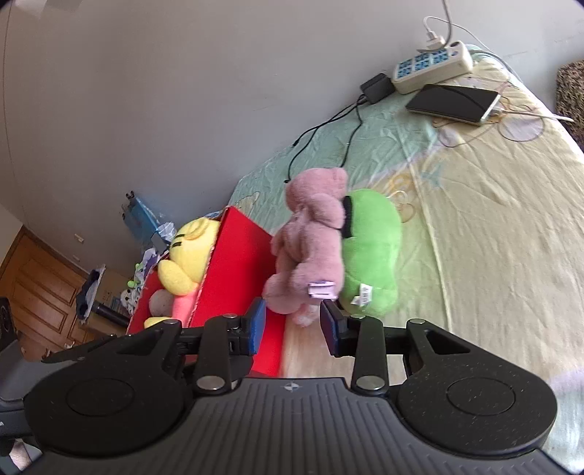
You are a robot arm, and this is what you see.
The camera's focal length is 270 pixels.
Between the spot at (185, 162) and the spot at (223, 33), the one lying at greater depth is the spot at (185, 162).
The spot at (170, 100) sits 64.4 cm from the camera.
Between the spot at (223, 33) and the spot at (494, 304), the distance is 68.6 cm.
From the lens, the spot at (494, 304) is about 17.6 cm away.
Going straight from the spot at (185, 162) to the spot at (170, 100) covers 23.0 cm.
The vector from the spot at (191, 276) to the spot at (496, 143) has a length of 39.4 cm.
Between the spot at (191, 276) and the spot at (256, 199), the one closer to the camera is the spot at (191, 276).
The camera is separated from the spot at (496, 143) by 24.5 cm.
